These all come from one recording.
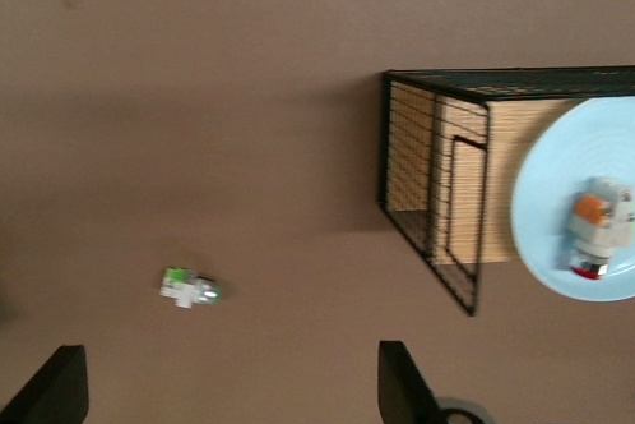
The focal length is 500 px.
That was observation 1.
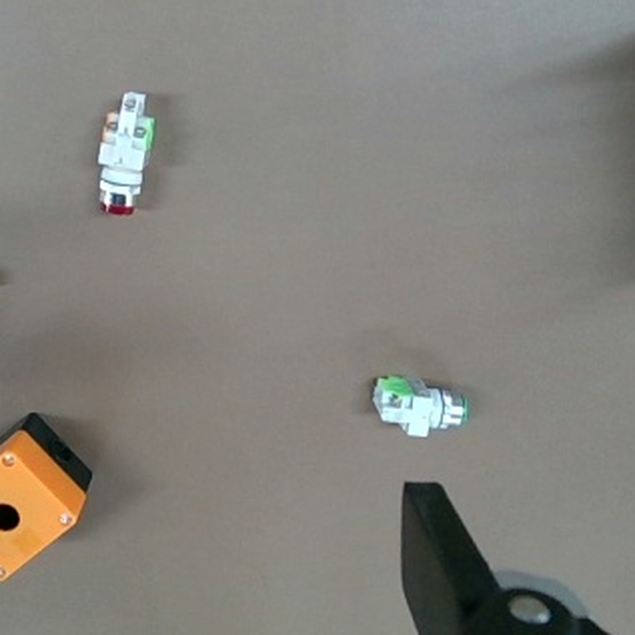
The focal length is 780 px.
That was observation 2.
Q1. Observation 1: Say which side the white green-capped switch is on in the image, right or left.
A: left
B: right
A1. A

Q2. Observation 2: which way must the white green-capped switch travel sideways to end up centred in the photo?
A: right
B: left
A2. B

